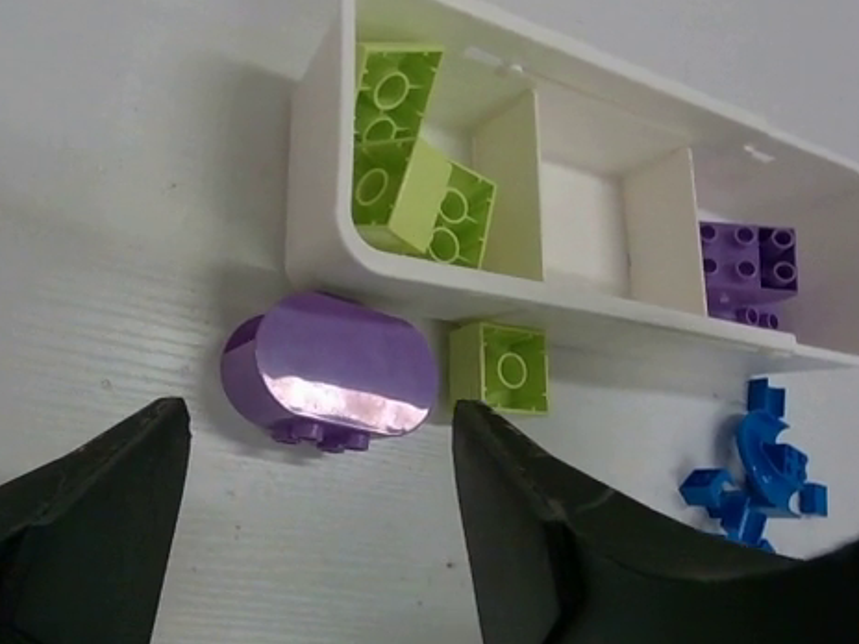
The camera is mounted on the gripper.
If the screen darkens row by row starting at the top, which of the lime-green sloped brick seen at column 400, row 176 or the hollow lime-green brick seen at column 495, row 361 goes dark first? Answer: The lime-green sloped brick.
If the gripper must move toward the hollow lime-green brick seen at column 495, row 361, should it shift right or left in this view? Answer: Right.
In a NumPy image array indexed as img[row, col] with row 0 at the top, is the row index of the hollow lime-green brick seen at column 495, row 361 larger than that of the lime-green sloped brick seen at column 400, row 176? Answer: Yes.
